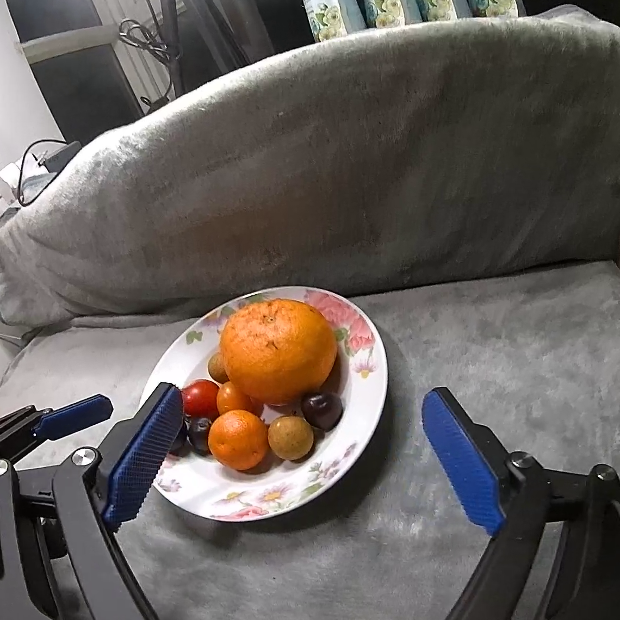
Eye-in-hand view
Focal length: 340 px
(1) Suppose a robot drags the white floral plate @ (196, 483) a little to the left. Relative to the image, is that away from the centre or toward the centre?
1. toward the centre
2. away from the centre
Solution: 2.
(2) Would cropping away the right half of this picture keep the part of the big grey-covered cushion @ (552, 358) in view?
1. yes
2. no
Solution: 2.
